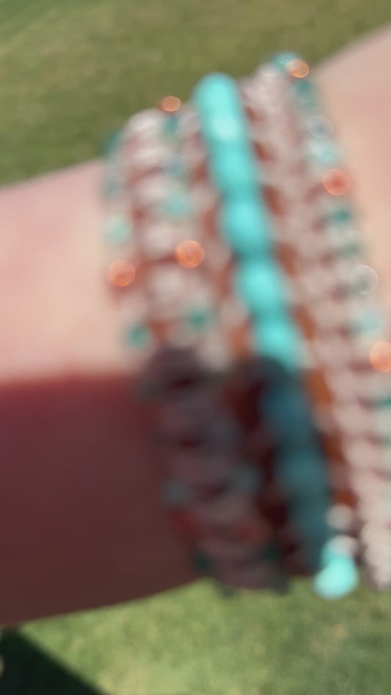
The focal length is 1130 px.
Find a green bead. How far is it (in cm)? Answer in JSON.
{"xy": [246, 226], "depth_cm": 13.1}
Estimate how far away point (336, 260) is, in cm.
13.7
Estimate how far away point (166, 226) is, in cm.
13.5
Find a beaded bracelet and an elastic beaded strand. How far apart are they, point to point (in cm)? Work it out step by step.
Beaded bracelet: at (197, 428), depth: about 12.9 cm
Elastic beaded strand: at (277, 324), depth: about 13.0 cm
Difference across the image: about 1.5 cm
Depth difference = 13.0 - 12.9 = 0.1 cm
Distance = sqrt(difference across the image^2 + depth difference^2) = sqrt(1.5^2 + 0.1^2) = 1.5 cm
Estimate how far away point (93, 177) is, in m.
0.154
